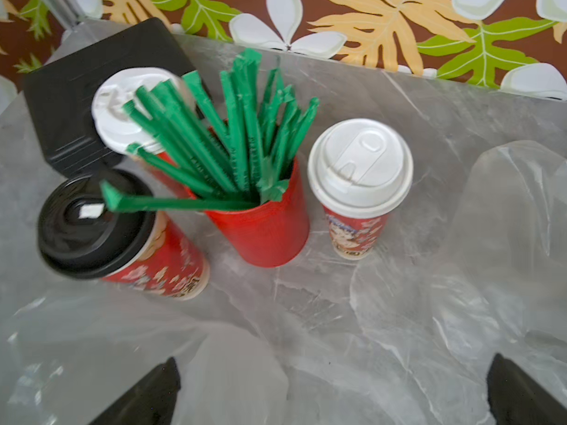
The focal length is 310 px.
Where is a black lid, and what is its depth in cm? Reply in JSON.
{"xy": [86, 247], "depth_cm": 23.0}
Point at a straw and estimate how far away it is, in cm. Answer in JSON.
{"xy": [191, 79], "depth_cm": 28.1}
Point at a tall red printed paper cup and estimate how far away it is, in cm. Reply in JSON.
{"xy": [361, 158], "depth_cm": 25.6}
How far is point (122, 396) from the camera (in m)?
0.080
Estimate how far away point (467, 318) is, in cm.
36.9
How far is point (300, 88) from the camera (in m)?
0.536
